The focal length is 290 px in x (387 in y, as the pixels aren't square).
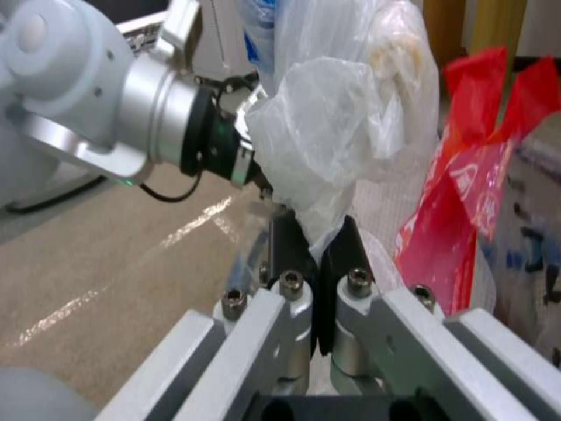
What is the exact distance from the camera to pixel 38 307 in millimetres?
777

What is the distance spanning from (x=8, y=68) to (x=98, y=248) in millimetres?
831

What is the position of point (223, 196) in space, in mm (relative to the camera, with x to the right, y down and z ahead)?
(-208, -43, 1020)

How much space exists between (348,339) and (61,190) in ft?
4.858

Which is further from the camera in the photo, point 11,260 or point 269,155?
point 11,260

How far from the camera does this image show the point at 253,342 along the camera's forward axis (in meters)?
0.068

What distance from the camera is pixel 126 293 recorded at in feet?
2.488

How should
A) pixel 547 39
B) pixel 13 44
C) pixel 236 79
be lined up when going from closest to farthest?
pixel 13 44
pixel 547 39
pixel 236 79

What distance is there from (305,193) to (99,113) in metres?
0.212

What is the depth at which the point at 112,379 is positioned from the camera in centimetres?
58.8

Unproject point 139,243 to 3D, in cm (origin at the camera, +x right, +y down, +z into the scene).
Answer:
(-45.4, 7.3, 90.7)

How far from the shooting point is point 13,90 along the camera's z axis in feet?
0.707

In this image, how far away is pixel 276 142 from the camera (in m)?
0.100

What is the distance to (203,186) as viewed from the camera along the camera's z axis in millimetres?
1091

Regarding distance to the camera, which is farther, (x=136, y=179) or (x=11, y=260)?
(x=11, y=260)

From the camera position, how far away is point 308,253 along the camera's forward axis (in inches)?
4.08

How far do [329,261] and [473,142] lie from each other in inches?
6.09

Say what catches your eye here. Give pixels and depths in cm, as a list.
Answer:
- red wrapper [467,193]: 18.4 cm
- wad [326,134]: 9.9 cm
